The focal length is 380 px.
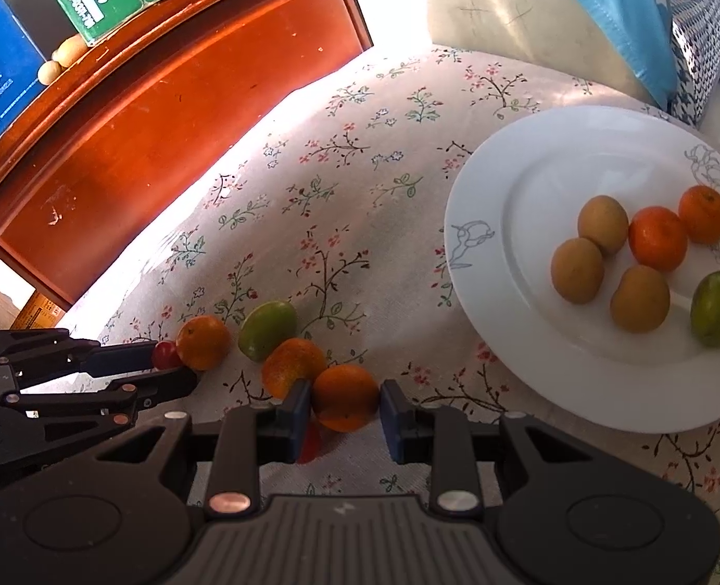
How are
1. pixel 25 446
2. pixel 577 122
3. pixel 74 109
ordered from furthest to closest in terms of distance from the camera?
pixel 74 109 → pixel 577 122 → pixel 25 446

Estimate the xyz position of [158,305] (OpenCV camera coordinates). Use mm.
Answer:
(-150, 10, 261)

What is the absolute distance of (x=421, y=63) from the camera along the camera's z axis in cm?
31.7

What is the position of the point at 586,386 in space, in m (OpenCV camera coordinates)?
(0.092, 0.037, 0.134)

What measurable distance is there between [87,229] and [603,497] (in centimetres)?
39.9

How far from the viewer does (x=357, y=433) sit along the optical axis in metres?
0.17

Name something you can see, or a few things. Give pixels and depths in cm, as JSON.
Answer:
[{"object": "white plate", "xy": [505, 281], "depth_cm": 17.3}]

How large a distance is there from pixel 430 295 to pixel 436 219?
52 mm

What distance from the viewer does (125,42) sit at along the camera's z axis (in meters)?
0.22

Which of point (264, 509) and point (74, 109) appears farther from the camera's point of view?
point (74, 109)

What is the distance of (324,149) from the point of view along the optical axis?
29.5 centimetres

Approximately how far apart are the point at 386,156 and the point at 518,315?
156mm

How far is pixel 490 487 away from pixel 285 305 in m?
0.13

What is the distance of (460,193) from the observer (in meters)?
0.20

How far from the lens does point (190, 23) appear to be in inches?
10.06

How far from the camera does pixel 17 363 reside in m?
0.14

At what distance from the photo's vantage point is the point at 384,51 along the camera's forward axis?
0.36 meters

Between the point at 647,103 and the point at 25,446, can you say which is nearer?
the point at 25,446
